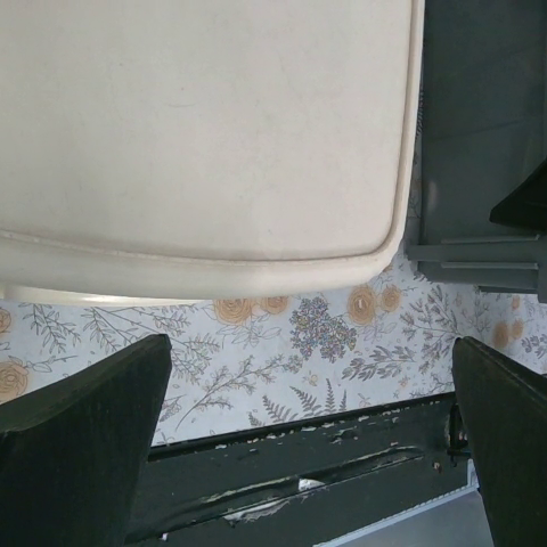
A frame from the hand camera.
Query: Q: how far are the fingertips from the grey rectangular bin near (x=506, y=46)?
(a) 141 millimeters
(b) 682 millimeters
(c) 239 millimeters
(d) 404 millimeters
Result: d
